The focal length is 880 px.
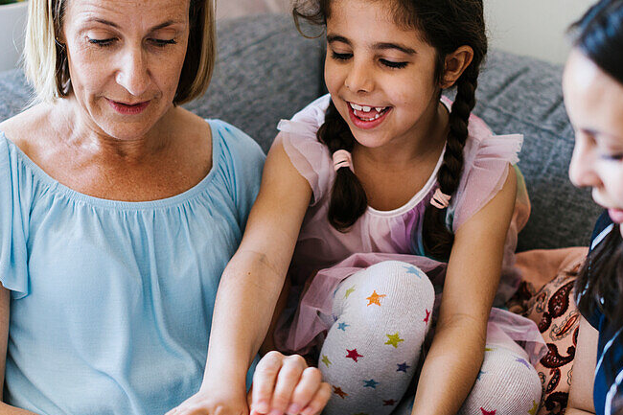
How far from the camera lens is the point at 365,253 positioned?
1.40m

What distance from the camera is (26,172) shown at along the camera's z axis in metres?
1.20

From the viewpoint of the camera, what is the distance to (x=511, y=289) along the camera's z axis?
5.03ft

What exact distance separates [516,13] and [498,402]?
1132mm

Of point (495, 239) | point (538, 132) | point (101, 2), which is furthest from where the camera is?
point (538, 132)

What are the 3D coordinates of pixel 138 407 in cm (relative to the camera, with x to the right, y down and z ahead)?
(-23, 27, 119)

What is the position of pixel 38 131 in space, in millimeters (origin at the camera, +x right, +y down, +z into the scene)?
(-382, -106, 1253)

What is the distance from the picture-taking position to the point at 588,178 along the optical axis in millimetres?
798

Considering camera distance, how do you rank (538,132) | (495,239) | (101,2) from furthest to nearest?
1. (538,132)
2. (495,239)
3. (101,2)

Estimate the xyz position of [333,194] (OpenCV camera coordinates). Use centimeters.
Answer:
(3, -2, 138)

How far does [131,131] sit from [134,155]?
0.09 m

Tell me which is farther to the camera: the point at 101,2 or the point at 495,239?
the point at 495,239

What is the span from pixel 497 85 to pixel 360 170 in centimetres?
44

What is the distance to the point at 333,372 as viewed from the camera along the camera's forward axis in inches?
47.9

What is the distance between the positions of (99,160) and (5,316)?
0.82 feet

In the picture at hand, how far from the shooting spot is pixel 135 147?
128 cm

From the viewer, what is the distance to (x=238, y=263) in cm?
123

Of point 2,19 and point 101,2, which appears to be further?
point 2,19

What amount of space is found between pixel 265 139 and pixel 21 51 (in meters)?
0.52

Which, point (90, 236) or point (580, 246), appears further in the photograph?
point (580, 246)

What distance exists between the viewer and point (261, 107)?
1692 mm

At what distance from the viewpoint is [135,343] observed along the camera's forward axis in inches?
47.9

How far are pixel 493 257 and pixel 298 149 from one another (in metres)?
0.34
